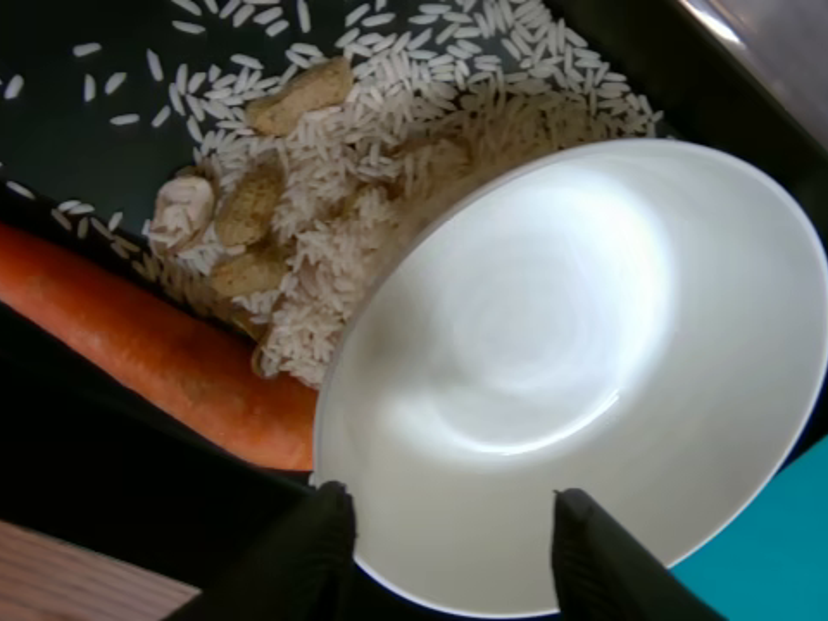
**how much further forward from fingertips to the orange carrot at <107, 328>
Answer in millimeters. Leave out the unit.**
54

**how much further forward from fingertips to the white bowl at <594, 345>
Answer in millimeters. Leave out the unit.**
74

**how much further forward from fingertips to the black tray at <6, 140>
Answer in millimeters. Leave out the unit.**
71

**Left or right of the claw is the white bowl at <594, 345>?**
right

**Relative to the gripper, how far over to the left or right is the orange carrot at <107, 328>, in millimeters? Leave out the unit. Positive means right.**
-88

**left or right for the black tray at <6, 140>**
left

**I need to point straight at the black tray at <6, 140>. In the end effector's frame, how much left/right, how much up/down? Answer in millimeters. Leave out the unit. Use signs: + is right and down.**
[-111, -50]

